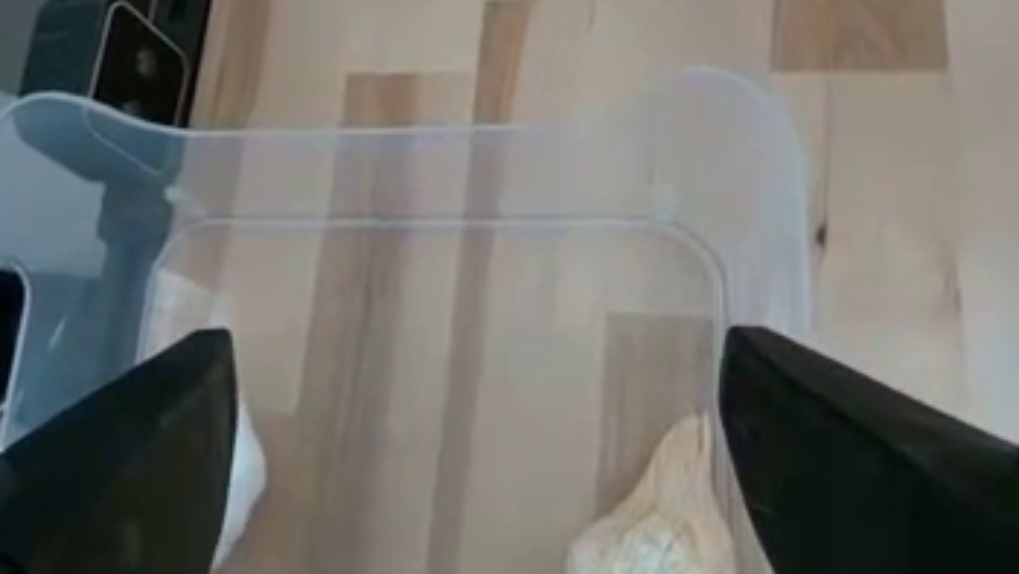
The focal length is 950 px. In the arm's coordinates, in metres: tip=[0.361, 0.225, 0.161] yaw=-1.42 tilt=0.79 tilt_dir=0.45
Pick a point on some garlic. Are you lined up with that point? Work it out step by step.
Garlic: pixel (650, 560)
Spot straight below the gripper: (608, 505)
Offset right in the image: about 0.011 m
Offset up in the image: about -0.015 m
Image right, in the arm's axes = (cos(yaw), sin(yaw)) = (cos(-1.42), sin(-1.42)) = (0.150, -0.989)
Image up, in the arm's axes = (-sin(yaw), cos(yaw)) = (0.989, 0.150)
Move = offset right * image right + offset up * image up = 0.011 * (0.150, -0.989) + (-0.015) * (0.989, 0.150) = (-0.013, -0.013) m
Target = tip + move = (0.361, 0.225) + (-0.013, -0.013) = (0.348, 0.212) m
Length of the move = sqrt((-0.013)^2 + (-0.013)^2) = 0.018 m
Lined up (within 0.02 m)? 0.018 < 0.02, so yes
